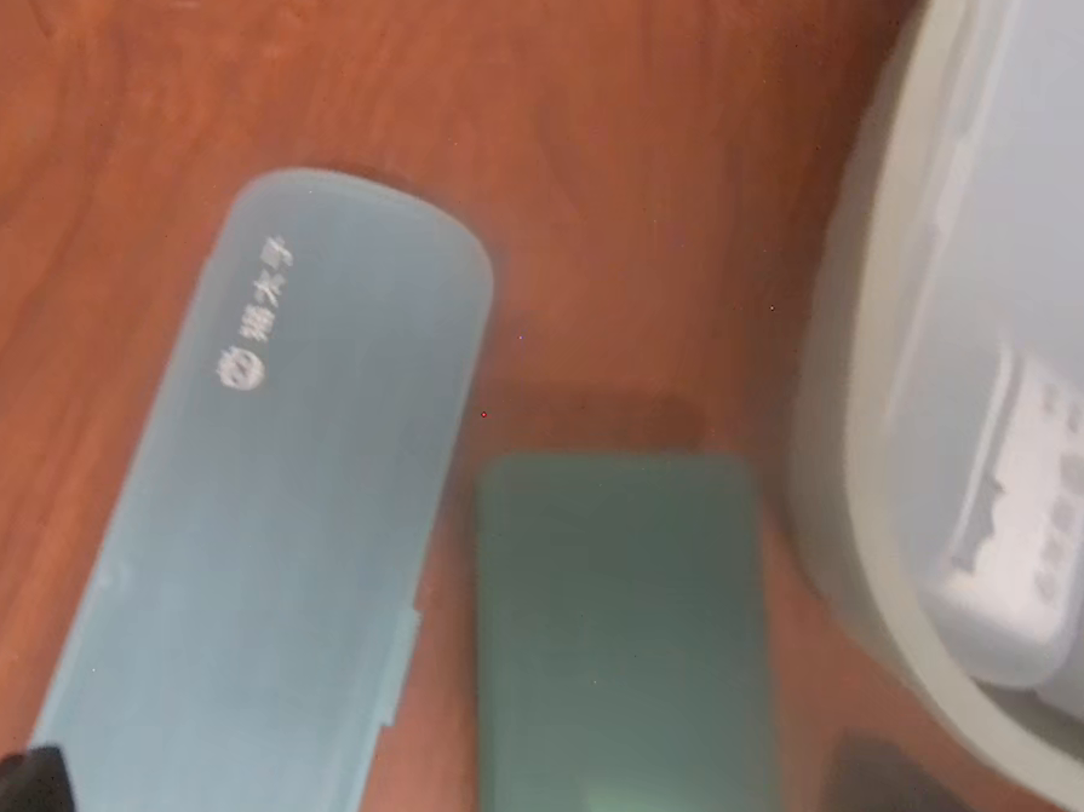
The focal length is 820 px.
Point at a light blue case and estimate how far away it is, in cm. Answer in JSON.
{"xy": [234, 661], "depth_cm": 19.1}
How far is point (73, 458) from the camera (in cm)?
21.5
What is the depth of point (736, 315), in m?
0.24
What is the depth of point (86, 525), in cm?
21.1
